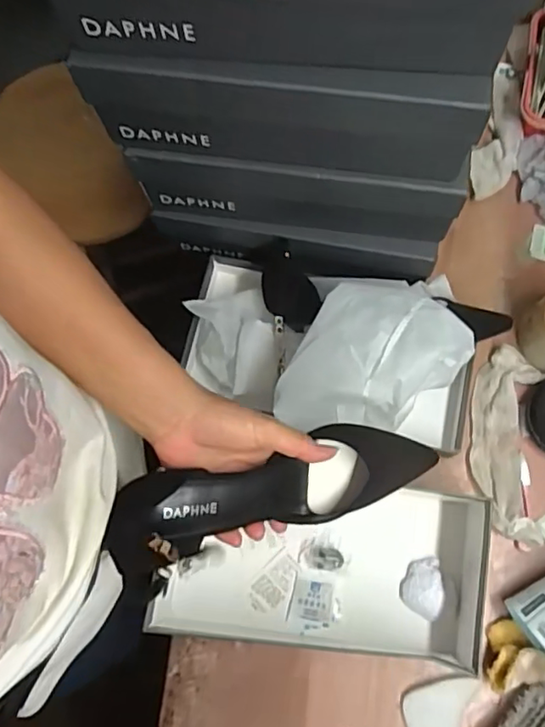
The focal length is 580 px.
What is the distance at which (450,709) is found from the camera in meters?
0.539

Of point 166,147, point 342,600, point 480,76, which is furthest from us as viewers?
point 342,600

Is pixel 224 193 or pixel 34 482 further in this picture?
pixel 224 193

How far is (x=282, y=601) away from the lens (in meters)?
0.580

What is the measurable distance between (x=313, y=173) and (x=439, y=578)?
40.7 cm

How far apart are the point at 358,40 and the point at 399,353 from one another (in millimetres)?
243

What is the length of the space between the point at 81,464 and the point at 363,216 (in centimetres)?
33.8

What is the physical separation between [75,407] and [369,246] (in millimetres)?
347

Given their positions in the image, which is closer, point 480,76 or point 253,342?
point 480,76

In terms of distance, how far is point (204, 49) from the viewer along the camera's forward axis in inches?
16.64

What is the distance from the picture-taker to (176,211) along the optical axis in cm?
60.5

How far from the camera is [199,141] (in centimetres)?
50.0

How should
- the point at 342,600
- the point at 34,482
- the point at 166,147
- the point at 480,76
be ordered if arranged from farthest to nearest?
the point at 342,600 → the point at 166,147 → the point at 480,76 → the point at 34,482

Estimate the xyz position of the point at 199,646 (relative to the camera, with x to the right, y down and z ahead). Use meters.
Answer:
(-0.068, 0.281, 0.572)

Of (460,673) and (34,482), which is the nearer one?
(34,482)

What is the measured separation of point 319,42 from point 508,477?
0.448 m

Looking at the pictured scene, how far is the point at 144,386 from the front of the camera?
40.5 cm

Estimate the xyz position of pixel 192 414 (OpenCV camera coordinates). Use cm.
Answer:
(-5.3, 3.7, 41.3)

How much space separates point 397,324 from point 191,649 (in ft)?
1.228

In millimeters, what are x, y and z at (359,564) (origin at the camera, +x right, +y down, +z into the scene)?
(92, 208, 584)

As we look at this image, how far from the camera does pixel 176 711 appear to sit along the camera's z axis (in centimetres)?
56.0

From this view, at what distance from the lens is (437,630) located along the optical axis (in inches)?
22.04

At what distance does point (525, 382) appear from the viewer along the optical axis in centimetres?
62.2
